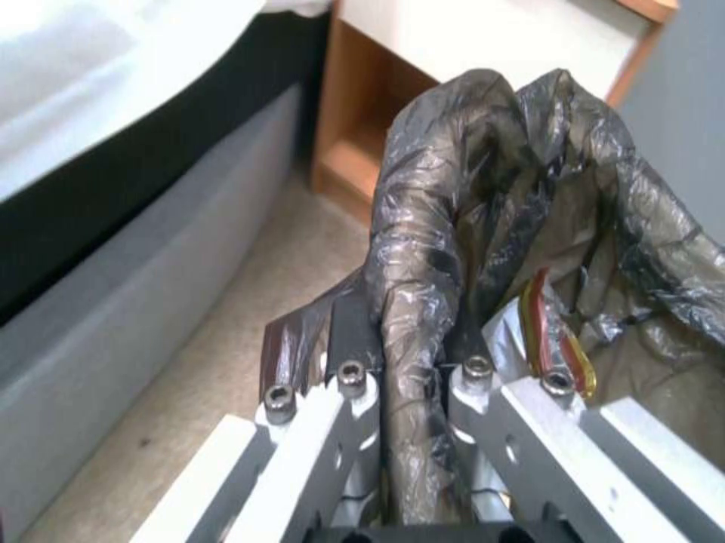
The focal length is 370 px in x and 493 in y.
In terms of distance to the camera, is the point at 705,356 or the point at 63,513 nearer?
the point at 705,356

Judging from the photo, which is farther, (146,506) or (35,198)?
(146,506)

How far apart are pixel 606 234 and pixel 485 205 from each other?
56 millimetres

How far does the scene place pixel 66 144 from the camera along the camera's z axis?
0.23m

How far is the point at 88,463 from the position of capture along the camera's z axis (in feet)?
1.45

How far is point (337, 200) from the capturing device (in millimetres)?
786

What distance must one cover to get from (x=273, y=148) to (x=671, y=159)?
79.6 cm

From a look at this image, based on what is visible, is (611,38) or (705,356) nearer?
(705,356)

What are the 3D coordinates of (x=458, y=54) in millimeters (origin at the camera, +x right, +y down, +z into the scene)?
(130, -226, 508)

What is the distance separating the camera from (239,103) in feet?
1.58

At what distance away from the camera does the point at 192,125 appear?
40.9 centimetres

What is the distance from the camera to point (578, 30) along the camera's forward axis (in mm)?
432

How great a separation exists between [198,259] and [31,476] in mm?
236

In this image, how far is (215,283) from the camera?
1.893 feet

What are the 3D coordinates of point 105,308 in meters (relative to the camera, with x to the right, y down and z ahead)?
(-0.250, 0.025, 0.358)

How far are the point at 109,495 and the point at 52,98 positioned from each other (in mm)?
376

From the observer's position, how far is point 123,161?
0.34m

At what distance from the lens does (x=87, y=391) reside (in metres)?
0.37

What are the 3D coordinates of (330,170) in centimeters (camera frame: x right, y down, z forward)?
(-6.5, -15.6, 74.7)

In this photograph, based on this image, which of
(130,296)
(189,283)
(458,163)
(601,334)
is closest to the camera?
(458,163)

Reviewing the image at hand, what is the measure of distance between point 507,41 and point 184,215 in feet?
1.41

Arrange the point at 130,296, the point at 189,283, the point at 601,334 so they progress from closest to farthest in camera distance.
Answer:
the point at 601,334 < the point at 130,296 < the point at 189,283

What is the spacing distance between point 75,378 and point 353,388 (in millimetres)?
372
